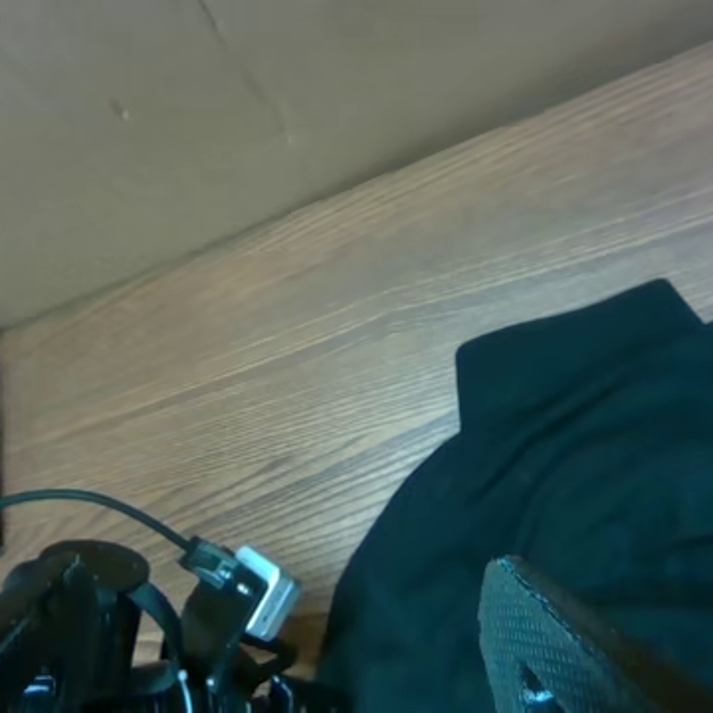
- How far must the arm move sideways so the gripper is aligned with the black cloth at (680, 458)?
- 25.2 centimeters to the right.
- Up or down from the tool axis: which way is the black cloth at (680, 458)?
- Down.
